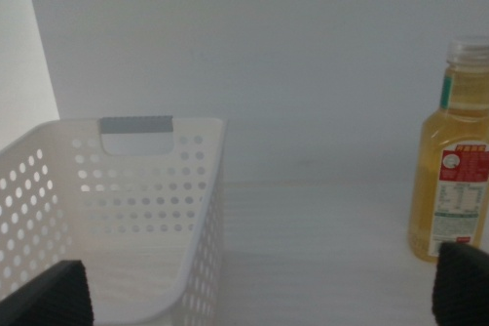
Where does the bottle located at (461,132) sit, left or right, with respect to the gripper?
The answer is right.

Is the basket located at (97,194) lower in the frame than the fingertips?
No.

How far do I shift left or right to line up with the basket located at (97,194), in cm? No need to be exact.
Around 16 cm left.

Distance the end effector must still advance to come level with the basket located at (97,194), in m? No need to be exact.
0.32 m from the fingertips.

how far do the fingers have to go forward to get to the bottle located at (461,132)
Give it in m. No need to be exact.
0.26 m from the fingertips.

